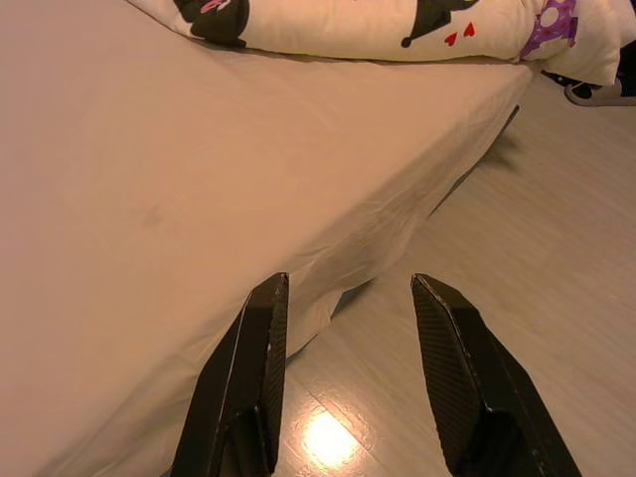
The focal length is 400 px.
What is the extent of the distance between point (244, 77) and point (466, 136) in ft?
1.304

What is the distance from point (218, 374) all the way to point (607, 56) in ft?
3.275

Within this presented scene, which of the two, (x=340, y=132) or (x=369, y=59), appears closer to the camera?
(x=340, y=132)

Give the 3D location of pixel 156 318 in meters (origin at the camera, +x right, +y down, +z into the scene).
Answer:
(-0.163, 0.085, 0.398)

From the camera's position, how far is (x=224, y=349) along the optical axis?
0.080 meters

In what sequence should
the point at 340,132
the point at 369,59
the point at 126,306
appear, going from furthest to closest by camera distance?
the point at 369,59 → the point at 340,132 → the point at 126,306

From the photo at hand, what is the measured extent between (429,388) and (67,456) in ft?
1.235

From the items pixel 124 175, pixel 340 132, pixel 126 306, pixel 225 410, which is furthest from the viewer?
pixel 340 132

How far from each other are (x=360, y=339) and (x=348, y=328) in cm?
3.4

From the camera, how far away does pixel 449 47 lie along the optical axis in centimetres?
73.9

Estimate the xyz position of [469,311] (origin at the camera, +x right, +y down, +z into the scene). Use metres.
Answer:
(0.033, 0.017, 0.089)

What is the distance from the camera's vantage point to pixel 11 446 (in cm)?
33.1

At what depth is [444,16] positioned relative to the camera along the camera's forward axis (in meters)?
0.709

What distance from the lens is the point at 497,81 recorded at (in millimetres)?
775

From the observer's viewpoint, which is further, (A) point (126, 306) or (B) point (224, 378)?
(A) point (126, 306)

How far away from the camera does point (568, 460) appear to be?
0.063 m

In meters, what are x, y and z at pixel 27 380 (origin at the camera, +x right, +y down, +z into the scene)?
(-0.260, 0.131, 0.354)

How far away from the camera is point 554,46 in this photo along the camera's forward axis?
0.776 meters

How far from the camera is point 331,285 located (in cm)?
60.6

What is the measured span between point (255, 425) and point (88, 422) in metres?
0.363

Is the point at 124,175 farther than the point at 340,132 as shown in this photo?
No

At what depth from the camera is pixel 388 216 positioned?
606 mm

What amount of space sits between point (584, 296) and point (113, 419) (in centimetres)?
105.7
